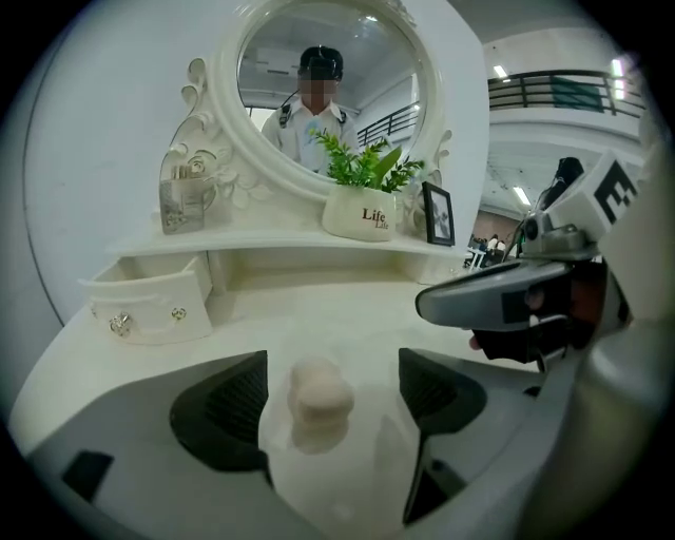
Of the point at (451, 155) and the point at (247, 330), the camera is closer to the point at (247, 330).
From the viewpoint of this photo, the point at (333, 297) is 25 cm away.
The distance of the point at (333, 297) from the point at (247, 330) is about 14 cm.
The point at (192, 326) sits 13 cm from the camera.
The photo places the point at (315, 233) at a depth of 25 cm.
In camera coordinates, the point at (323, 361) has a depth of 14 cm.
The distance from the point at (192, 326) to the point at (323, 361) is 14 cm.
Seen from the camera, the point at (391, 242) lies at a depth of 27 cm.
